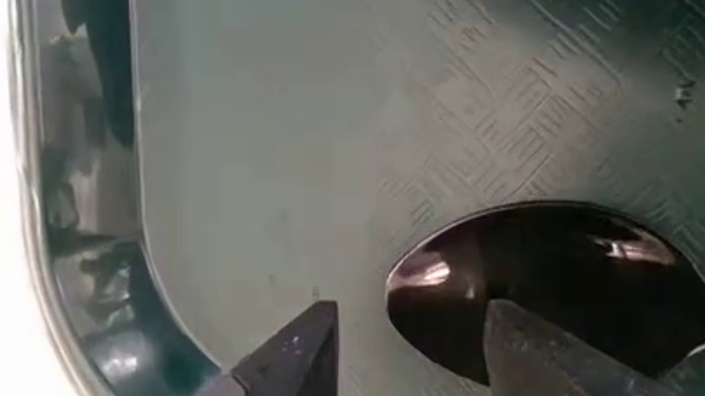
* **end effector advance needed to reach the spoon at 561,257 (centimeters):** 0.8
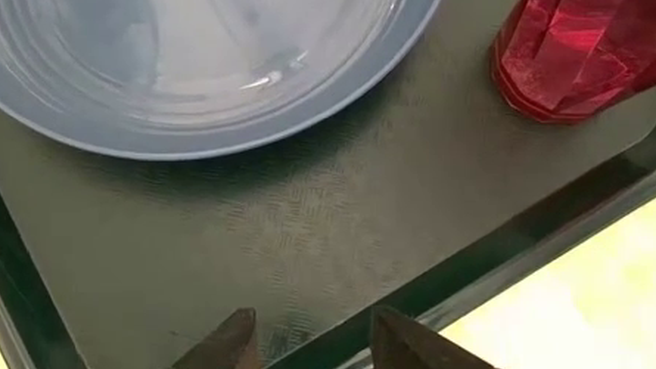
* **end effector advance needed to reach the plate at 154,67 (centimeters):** 13.5
